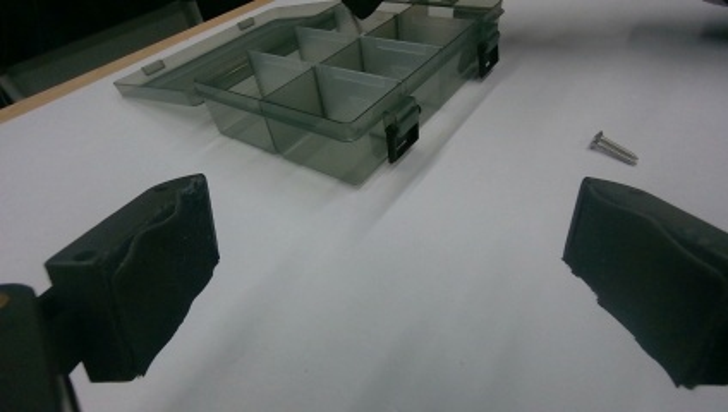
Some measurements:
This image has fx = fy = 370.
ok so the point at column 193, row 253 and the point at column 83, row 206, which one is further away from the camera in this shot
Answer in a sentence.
The point at column 83, row 206, it's more distant.
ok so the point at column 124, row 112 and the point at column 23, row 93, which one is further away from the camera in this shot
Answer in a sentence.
The point at column 23, row 93, it's more distant.
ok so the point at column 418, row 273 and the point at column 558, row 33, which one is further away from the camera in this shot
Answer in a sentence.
The point at column 558, row 33, it's more distant.
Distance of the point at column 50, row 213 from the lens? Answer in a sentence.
Its depth is about 223 mm.
